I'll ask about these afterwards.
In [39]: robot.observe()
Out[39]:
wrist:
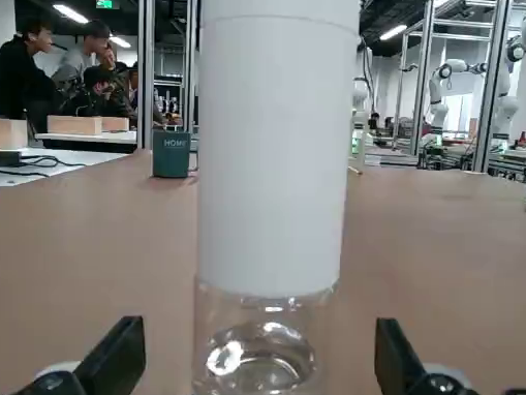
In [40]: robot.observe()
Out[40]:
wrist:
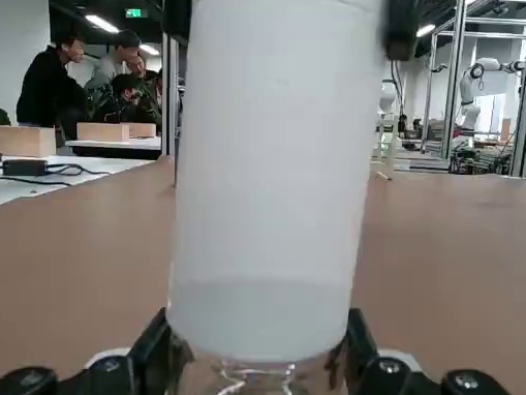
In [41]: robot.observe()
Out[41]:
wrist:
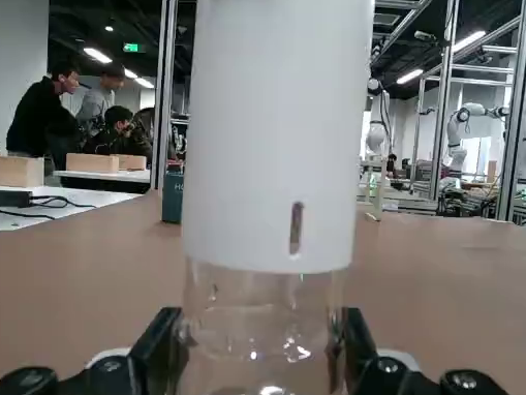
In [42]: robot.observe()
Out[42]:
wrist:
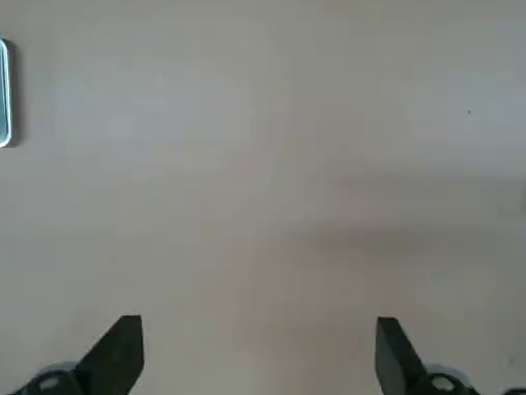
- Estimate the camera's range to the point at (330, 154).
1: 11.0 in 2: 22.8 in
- 2
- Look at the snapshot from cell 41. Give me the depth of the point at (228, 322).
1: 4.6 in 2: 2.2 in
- 1
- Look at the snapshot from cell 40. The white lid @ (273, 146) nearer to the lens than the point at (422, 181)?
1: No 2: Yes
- 2
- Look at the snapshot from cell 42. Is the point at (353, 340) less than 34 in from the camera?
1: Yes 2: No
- 1
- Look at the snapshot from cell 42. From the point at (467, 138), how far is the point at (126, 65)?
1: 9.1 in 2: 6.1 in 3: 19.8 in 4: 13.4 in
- 3
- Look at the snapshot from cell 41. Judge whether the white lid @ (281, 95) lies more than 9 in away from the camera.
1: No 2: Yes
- 1
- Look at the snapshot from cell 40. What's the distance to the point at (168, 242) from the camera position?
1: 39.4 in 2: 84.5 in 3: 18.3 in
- 3
